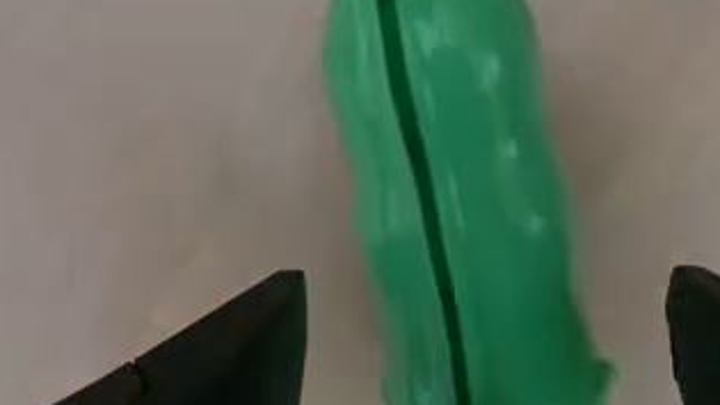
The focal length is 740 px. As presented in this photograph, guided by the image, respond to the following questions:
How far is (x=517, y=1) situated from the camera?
0.091 meters

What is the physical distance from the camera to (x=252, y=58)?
4.56 inches

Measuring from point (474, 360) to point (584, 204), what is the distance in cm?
3.7

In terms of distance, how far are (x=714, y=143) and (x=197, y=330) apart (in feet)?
0.275

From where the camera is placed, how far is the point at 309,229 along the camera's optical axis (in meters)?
0.119

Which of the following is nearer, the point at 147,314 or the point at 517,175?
the point at 517,175

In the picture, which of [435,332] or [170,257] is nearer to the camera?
[435,332]

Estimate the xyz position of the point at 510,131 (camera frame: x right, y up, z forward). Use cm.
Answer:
(1.9, 0.9, 9.0)

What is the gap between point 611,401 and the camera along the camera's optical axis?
0.121m

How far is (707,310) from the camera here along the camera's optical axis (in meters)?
0.087

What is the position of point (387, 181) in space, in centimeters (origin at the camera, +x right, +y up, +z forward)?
(0.4, 0.3, 9.3)

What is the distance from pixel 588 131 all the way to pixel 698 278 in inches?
1.21

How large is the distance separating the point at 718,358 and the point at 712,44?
2.25 inches

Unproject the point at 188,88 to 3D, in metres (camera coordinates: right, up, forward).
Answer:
(-0.027, 0.018, 0.117)

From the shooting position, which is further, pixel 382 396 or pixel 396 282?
pixel 382 396

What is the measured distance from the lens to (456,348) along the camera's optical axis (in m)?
0.095

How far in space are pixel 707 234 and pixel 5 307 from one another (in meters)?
0.112

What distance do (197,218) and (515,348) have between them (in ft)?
0.177

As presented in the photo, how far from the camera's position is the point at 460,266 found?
9.3 centimetres

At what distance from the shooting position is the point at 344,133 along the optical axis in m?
0.098

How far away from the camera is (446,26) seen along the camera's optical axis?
8.6 centimetres
